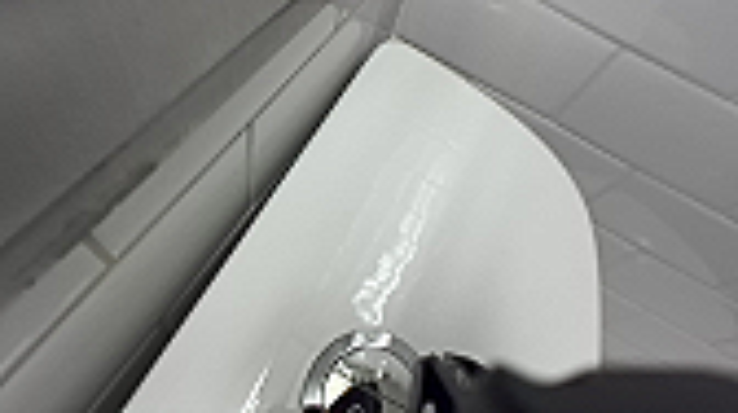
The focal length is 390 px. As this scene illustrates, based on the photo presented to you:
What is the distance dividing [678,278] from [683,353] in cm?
16.0

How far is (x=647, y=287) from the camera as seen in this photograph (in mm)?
419

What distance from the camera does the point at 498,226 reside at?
0.254m

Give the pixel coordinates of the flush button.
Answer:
(358, 366)

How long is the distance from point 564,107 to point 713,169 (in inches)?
4.60

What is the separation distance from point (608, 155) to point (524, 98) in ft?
0.279

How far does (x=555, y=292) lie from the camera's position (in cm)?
22.2

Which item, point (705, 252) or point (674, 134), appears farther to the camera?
point (705, 252)

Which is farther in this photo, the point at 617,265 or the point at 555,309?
the point at 617,265

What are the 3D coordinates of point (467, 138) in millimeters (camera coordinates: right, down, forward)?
(74, -56, 280)

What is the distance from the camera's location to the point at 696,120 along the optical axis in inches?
10.84

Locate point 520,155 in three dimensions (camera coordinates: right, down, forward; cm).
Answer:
(10.4, -4.1, 26.0)

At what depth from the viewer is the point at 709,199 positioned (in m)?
0.314

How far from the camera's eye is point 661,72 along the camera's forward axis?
10.35 inches

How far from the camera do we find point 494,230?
0.256 meters

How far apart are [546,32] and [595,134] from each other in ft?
0.309

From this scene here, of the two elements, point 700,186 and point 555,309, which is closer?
point 555,309

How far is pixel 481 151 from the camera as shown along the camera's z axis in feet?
0.900
